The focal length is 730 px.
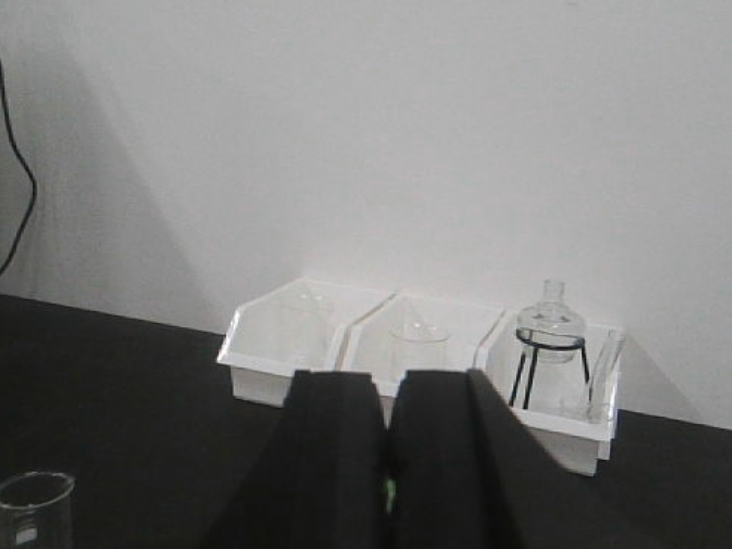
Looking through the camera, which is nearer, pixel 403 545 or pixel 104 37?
pixel 403 545

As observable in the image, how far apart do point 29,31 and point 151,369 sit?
0.61m

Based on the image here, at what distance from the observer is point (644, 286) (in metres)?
0.95

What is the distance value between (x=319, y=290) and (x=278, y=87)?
30.9cm

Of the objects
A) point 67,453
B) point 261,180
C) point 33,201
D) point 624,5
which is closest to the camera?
point 67,453

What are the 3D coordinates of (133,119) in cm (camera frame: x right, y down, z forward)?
(-37.3, -24.8, 118.1)

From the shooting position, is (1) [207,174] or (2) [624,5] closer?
(2) [624,5]

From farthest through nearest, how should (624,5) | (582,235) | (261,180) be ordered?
1. (261,180)
2. (582,235)
3. (624,5)

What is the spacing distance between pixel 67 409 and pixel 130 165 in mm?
446

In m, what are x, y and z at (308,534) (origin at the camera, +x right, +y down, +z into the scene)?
(-0.006, 0.028, 0.083)

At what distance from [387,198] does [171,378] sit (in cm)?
38.6

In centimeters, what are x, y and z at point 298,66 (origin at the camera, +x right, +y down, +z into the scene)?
(-9.9, -30.4, 106.1)

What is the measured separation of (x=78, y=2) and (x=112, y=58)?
0.11m

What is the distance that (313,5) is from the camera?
3.394 ft

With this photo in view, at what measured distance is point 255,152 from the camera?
1114 mm

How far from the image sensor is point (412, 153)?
102.6cm

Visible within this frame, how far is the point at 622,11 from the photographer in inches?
35.07

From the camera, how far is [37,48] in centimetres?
121.7

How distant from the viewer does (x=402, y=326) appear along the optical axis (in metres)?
0.99

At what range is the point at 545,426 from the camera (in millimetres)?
792

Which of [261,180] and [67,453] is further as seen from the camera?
[261,180]

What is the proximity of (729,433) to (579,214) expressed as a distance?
1.081 feet

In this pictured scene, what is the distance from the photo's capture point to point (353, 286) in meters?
1.10
